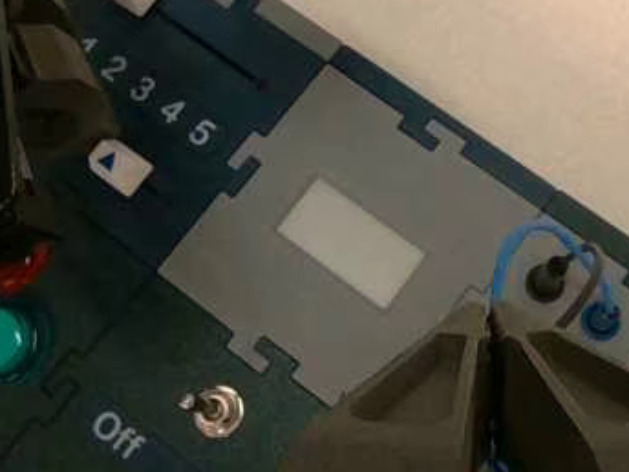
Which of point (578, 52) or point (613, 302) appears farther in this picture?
point (578, 52)

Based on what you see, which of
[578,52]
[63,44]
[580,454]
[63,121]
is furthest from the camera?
[578,52]

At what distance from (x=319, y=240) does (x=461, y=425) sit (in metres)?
0.196

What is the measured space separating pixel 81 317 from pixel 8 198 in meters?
0.128

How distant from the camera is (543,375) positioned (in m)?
0.098

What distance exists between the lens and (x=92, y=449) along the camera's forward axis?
11.02 inches

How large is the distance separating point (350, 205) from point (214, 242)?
5.0cm

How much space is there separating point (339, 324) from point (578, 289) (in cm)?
8.4

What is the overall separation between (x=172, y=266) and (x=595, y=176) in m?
0.198

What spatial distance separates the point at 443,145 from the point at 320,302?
2.83 inches

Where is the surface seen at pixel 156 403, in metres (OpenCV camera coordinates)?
(-0.052, 0.056, 0.279)

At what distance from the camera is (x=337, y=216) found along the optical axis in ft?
0.929

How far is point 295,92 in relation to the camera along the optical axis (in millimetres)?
295

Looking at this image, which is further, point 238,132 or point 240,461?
point 238,132

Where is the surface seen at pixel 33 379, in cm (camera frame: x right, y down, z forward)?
(-9.4, 4.9, 28.8)

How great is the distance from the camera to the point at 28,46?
0.718 ft

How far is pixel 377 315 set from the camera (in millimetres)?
273

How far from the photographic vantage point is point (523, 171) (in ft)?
0.903

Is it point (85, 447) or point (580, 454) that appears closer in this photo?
point (580, 454)

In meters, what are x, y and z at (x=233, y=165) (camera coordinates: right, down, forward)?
(-0.028, -0.026, 0.293)

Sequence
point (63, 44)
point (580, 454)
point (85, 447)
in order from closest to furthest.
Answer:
point (580, 454) < point (63, 44) < point (85, 447)

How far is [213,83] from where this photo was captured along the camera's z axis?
30.1 centimetres

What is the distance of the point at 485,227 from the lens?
0.273 meters
